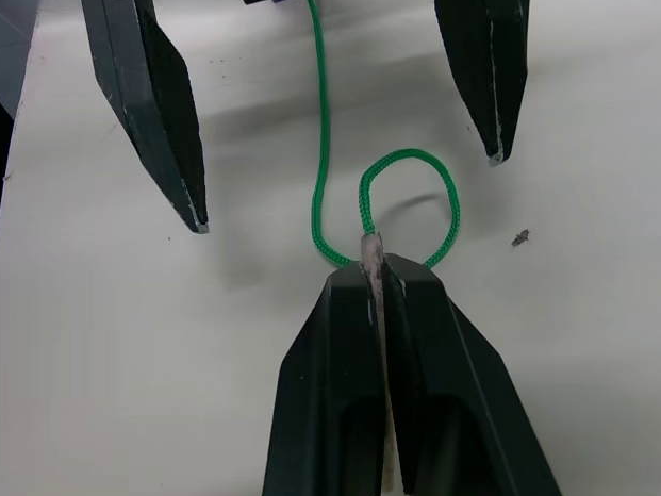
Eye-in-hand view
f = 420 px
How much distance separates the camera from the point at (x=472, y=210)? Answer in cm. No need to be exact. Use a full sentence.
The distance from the camera to the point at (x=472, y=210) is 13 cm.
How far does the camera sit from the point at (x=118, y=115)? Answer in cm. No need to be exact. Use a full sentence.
The camera's distance to the point at (x=118, y=115) comes out to 9 cm.
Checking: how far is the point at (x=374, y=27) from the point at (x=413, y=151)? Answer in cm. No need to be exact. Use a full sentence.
The vector from the point at (x=374, y=27) to the point at (x=413, y=151) has a length of 7 cm.
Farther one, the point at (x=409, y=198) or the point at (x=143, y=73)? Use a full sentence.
Depth comparison of the point at (x=409, y=198) and the point at (x=143, y=73): the farther is the point at (x=409, y=198).
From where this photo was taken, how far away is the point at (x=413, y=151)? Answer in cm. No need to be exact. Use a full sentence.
Relative to the camera, the point at (x=413, y=151) sits at a depth of 14 cm.
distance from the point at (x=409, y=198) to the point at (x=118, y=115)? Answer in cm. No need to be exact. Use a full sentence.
Taking depth into account, the point at (x=409, y=198) and the point at (x=118, y=115) are 8 cm apart.
